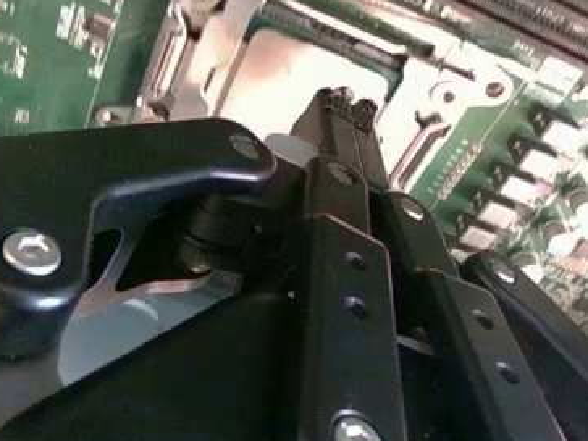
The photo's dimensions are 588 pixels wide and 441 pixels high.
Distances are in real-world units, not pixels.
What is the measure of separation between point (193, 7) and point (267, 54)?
0.022m

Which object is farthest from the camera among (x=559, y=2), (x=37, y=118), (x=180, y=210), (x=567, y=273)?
(x=567, y=273)

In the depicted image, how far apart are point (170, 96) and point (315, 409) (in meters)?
0.125

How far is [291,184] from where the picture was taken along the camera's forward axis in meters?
0.120

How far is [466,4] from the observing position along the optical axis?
0.509ft

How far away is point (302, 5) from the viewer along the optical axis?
157mm

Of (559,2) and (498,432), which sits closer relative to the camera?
(498,432)

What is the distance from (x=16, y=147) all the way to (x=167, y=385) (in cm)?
4.0

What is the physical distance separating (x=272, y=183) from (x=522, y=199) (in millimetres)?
101

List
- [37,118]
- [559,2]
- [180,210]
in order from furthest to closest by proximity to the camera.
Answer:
1. [37,118]
2. [559,2]
3. [180,210]

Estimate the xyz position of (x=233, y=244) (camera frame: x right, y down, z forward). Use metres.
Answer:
(-0.011, 0.004, 0.113)

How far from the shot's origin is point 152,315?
0.225 metres

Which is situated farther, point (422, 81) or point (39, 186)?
point (422, 81)

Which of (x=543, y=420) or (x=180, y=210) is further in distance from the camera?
(x=180, y=210)

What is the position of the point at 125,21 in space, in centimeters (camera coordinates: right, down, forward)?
(-4.5, -5.3, 16.7)

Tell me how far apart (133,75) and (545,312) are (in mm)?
123

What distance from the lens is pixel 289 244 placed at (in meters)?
0.103

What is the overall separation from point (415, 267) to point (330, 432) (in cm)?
4.8

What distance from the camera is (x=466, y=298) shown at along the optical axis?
0.097m

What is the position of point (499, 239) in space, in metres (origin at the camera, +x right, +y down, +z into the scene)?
(0.066, 0.006, 0.207)

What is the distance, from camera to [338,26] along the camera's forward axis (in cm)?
16.0

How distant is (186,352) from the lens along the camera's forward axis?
75 millimetres

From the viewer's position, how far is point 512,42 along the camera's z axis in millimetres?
164
